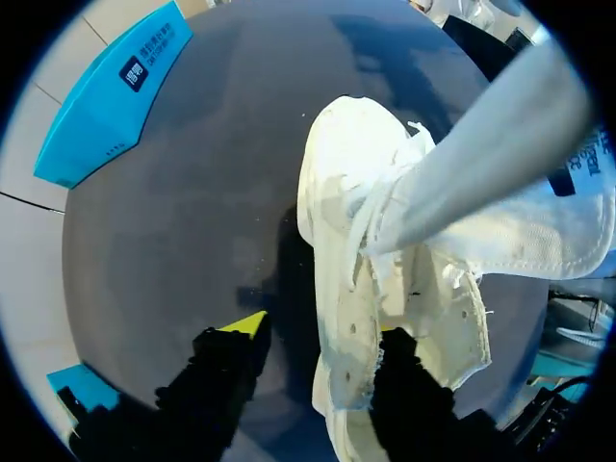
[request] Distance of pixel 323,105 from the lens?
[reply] 7.3 in
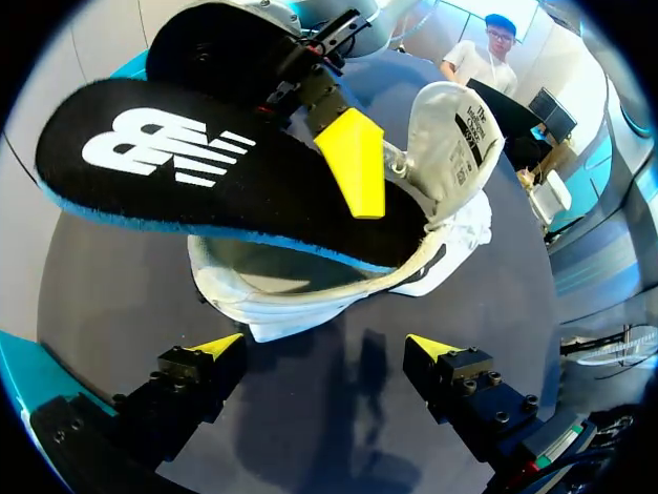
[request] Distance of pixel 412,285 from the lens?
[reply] 7.3 in
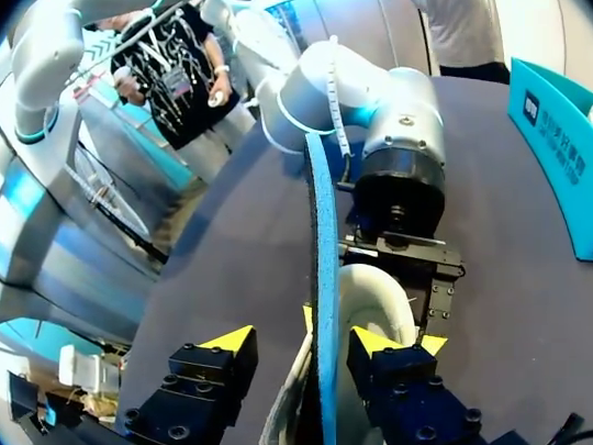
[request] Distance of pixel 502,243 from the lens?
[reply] 7.3 in
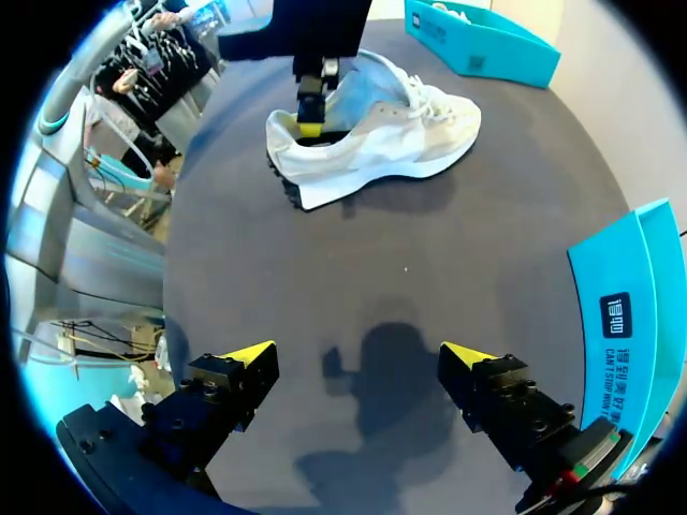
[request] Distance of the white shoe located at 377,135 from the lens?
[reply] 7.9 in
